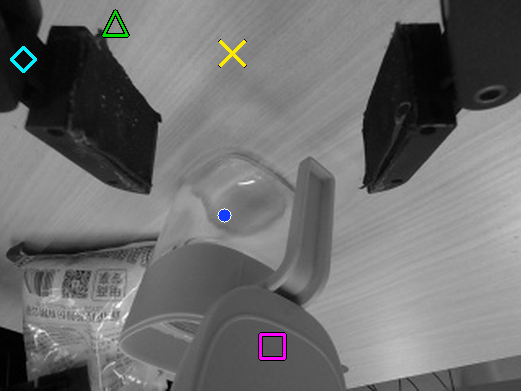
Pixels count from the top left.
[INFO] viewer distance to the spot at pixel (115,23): 15.6 centimeters
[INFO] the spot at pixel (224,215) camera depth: 25.4 centimeters
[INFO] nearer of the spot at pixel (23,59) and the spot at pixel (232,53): the spot at pixel (23,59)
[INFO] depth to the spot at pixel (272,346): 13.8 centimeters
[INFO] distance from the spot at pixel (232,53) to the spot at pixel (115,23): 5.2 centimeters
